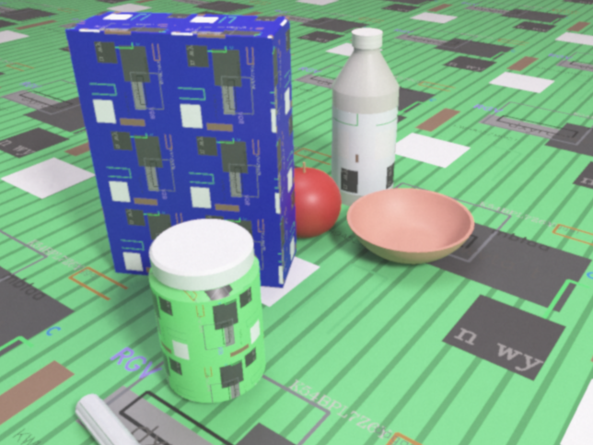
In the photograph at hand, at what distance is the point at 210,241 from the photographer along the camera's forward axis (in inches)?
16.30

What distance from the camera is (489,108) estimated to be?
0.923m

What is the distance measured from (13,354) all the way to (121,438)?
148mm

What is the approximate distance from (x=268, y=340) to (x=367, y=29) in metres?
0.322

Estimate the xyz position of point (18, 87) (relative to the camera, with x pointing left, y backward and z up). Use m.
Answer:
(0.454, -1.049, 0.222)

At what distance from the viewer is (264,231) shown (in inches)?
20.77

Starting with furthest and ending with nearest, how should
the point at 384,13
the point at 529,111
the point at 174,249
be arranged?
the point at 384,13 > the point at 529,111 > the point at 174,249

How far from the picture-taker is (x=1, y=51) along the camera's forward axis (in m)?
1.239

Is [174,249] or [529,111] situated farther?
[529,111]

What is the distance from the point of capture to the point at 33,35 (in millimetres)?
1339

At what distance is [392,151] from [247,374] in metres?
0.316

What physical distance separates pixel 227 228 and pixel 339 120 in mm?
254

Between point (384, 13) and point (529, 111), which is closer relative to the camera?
point (529, 111)

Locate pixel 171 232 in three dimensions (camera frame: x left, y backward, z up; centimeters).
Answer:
(8.3, -42.5, -0.7)

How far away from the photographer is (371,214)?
62.9cm

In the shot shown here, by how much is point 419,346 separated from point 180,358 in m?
0.184

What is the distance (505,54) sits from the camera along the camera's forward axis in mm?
1159

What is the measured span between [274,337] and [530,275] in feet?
0.791

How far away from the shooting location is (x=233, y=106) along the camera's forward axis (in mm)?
475

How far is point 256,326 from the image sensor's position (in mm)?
429

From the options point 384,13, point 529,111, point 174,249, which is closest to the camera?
point 174,249

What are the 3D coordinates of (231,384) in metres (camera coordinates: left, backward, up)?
(0.044, -0.432, -0.110)
